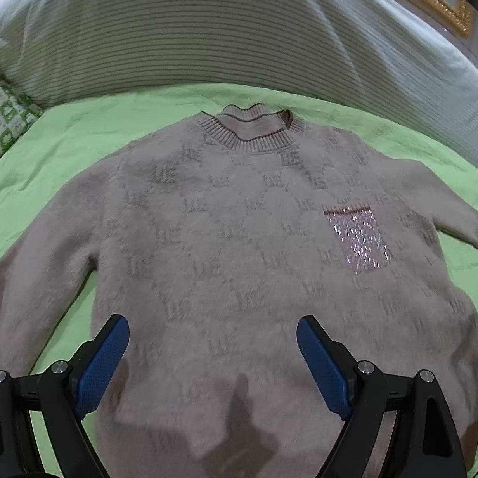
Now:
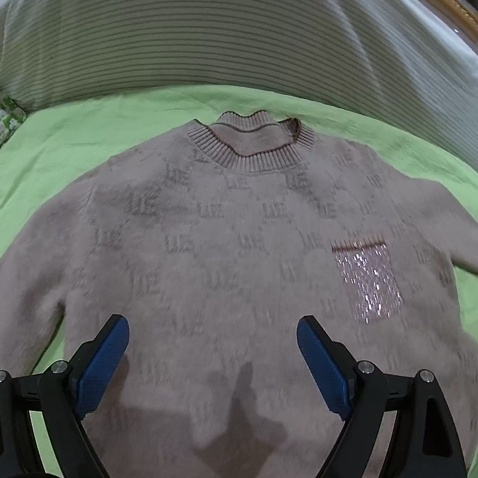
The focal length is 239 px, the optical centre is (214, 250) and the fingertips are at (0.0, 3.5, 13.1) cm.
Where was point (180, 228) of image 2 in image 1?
[196, 194]
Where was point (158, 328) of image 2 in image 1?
[181, 272]
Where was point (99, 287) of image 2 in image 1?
[130, 236]
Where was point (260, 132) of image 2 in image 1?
[258, 121]
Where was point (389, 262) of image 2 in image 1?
[376, 224]
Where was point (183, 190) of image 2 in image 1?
[196, 165]
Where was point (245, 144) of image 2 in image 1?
[246, 131]
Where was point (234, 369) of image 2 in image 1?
[249, 305]
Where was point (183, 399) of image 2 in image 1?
[205, 334]
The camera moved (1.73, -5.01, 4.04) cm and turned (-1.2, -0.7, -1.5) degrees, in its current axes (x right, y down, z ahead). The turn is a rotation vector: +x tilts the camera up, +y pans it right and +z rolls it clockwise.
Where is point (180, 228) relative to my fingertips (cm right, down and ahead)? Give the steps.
Same point in image 1: (196, 194)
Lens distortion: small
Corrected for the turn = (196, 194) rotated by (1.2, 0.7, 1.5) degrees = (200, 188)
Parallax in y = 188 - 228 = -40 px
Pixels from centre = 188 - 250 = -62 px
Depth = (focal length · move down - pixels from centre · move ahead) / parallax = (239 · (-5.01) - (-62) · 4.04) / (-40) = (-1197.39 - (-250.48)) / (-40) = -946.91 / (-40) = 23.7 cm
Right of the camera = (x - centre x) · depth / focal length = (180 - 214) · 23.7 / 239 = -3.4 cm
Down from the camera = (y - centre y) · depth / focal length = (228 - 250) · 23.7 / 239 = -2.2 cm
From the fingertips = (right, down, depth) - fingertips = (-3.4, -2.2, 23.7) - (0.0, 3.5, 13.1) = (-3.4, -5.7, 10.6) cm
Between the fingers? no
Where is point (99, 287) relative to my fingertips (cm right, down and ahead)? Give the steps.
Same point in image 1: (130, 236)
Lens distortion: too large to triangulate
Estimated depth ≈ 18.0 cm
Right of the camera ≈ -9.6 cm
Down from the camera ≈ 3.1 cm
From the fingertips = (right, down, depth) - fingertips = (-9.6, 3.1, 18.0) - (0.0, 3.5, 13.1) = (-9.6, -0.4, 4.9) cm
Between the fingers? no
